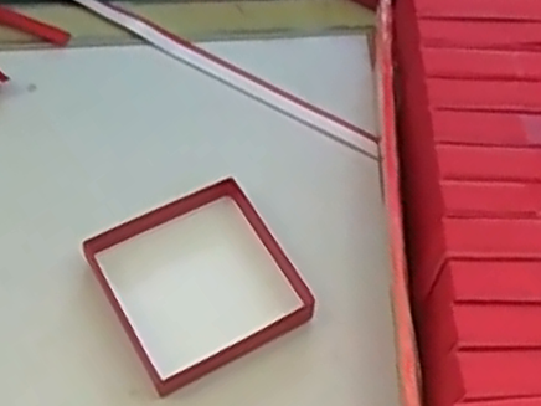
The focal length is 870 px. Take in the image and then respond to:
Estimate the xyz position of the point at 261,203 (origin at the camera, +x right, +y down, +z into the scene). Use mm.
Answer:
(-5, 0, 509)

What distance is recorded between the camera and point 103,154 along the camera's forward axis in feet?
1.716

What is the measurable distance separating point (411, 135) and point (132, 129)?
178 mm

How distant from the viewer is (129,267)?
0.474 m

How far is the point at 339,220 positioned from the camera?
0.507 meters

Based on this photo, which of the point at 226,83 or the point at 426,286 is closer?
the point at 426,286

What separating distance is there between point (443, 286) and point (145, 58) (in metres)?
0.269

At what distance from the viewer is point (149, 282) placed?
1.542 feet

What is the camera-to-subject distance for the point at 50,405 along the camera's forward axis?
442 millimetres

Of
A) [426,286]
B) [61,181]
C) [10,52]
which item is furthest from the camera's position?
[10,52]

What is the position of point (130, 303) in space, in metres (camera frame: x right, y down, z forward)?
(-0.074, 0.053, 0.464)

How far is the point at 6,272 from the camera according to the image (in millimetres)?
475

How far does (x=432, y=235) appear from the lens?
0.401 m

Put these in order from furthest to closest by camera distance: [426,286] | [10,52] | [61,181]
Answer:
1. [10,52]
2. [61,181]
3. [426,286]

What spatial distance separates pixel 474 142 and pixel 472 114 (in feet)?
0.059

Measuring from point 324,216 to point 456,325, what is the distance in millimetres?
152

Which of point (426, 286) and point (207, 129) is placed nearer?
point (426, 286)

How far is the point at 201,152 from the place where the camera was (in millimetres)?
520

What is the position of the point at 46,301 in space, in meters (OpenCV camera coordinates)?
(-0.121, 0.053, 0.471)

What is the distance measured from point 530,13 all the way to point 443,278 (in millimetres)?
181

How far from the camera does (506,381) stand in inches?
14.11

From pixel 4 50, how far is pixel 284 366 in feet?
0.918
